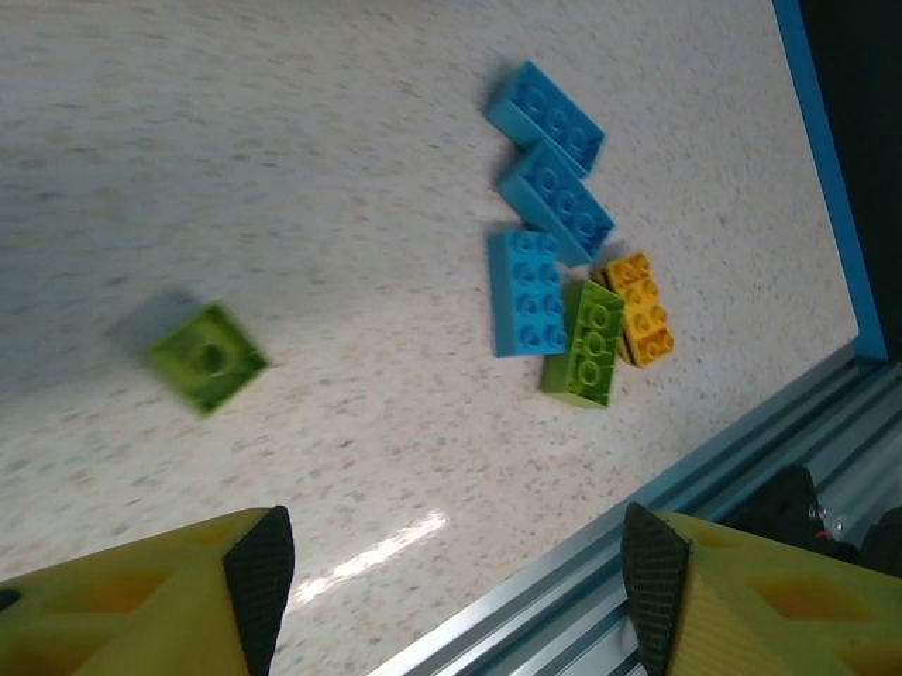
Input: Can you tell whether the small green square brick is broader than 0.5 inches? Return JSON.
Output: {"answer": true}
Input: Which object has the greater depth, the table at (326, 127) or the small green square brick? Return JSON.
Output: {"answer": "table"}
